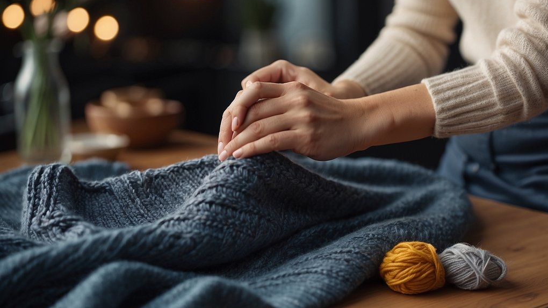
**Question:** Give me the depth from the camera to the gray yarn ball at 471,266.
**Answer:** 0.89 m

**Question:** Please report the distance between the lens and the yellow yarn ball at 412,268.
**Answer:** 0.87 m

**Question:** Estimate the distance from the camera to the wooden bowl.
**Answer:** 1.59 m

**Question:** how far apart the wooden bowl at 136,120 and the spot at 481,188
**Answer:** 0.60 m

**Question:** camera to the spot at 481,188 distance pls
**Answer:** 1.29 m

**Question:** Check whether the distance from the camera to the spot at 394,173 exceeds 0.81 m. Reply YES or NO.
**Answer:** YES

